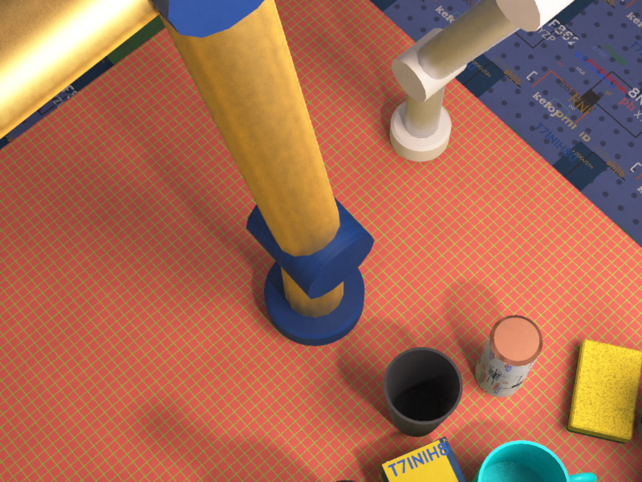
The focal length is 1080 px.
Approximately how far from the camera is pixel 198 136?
1323mm

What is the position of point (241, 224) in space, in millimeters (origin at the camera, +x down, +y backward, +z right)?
(-19, -1277, -93)

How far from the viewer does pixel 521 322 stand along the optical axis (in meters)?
1.085

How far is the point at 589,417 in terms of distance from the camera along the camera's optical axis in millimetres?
1156

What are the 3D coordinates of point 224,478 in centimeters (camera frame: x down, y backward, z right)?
(25.5, -116.5, -10.4)

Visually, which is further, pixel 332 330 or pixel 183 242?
pixel 183 242

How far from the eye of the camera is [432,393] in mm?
1184

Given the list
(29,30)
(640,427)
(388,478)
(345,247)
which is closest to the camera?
(29,30)

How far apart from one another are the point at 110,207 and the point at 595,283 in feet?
1.883

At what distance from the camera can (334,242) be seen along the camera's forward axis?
3.319ft

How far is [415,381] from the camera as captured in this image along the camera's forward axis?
1.175 m

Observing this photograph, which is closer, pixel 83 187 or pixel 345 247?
pixel 345 247

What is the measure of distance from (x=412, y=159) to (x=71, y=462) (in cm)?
52.2

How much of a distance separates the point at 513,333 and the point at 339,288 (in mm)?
194

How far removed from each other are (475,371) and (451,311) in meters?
0.076

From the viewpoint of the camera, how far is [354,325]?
1.217 meters

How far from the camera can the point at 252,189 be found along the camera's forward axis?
87.1 cm
